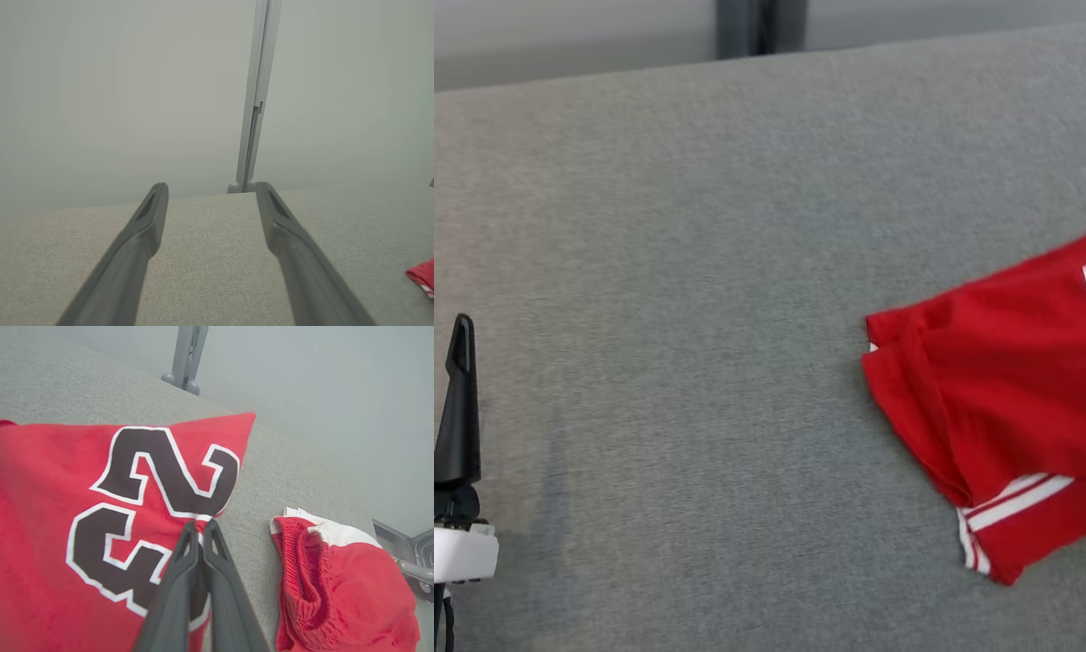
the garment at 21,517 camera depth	0.125 m
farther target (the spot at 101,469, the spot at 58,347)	the spot at 58,347
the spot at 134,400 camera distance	0.310 m
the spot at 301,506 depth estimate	0.297 m
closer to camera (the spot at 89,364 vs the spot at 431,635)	the spot at 89,364
